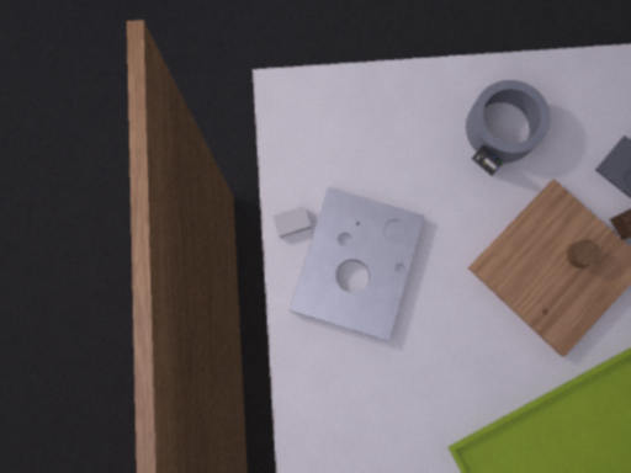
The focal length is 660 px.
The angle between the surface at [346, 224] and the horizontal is 0°.
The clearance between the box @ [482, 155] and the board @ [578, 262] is 0.06 m.
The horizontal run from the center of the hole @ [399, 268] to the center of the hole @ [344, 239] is 0.08 m.
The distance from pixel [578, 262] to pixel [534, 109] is 0.21 m.
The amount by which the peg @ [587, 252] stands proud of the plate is 0.03 m.
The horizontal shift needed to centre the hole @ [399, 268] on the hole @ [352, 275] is 0.06 m.
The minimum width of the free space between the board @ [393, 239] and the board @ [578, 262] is 0.08 m.
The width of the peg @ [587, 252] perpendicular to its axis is 0.03 m.
